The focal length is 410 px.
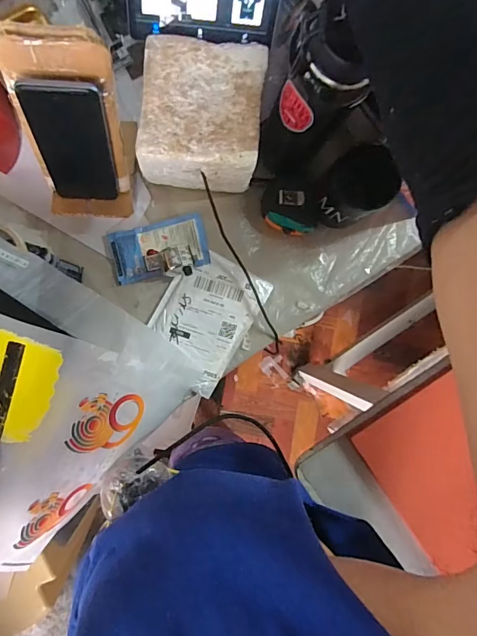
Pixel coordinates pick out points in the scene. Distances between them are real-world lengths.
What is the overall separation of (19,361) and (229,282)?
301 millimetres

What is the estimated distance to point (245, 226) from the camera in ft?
1.96

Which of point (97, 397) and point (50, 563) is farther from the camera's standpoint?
point (50, 563)

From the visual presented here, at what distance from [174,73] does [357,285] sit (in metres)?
0.37

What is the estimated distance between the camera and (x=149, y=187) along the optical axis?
1.915 ft

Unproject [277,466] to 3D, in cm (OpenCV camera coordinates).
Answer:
(4.9, 20.6, 56.9)

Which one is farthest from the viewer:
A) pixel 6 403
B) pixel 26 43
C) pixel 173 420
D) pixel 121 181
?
pixel 173 420

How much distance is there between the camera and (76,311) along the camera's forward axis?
488 millimetres

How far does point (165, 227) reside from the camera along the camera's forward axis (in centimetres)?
57.7

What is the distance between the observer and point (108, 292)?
0.58 meters

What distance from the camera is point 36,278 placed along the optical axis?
489 millimetres

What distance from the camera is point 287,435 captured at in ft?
4.62

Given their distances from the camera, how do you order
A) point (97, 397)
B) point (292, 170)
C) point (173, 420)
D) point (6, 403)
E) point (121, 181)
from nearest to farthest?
point (6, 403) < point (97, 397) < point (121, 181) < point (292, 170) < point (173, 420)

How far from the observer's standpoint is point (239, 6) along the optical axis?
1.507ft

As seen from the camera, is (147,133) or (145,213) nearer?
(147,133)

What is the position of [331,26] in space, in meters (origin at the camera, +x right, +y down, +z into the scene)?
(0.070, -0.231, 0.343)

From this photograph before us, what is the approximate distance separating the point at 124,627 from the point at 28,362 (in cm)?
25.9

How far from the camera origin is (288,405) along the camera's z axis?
1.41m

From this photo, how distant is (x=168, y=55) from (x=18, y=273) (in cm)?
31.4

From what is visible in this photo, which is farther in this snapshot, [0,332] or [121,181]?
[121,181]

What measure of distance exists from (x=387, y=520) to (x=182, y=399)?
29.4cm

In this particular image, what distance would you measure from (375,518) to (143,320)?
0.39 meters

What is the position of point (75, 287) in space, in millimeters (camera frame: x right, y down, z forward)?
(-210, -39, 494)
